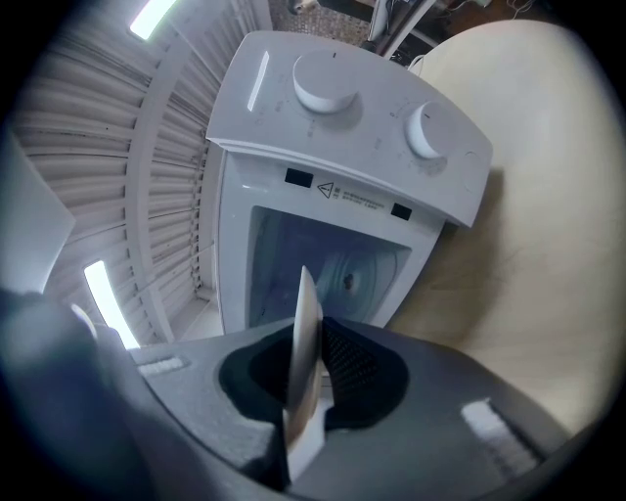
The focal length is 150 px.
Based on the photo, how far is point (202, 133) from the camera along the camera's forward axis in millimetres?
1760

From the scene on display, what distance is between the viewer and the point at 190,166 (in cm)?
180.7

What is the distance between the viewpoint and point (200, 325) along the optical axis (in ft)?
7.393

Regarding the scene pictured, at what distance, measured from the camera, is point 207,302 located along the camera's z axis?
110.47 inches

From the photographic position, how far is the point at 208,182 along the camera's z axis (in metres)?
2.271

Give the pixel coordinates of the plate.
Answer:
[305,333]

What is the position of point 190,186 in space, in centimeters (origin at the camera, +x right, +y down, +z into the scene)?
(-215.1, -104.1, 196.6)

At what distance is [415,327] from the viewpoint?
7.16 inches

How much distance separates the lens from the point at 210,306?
2.769 metres

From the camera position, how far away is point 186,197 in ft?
6.405
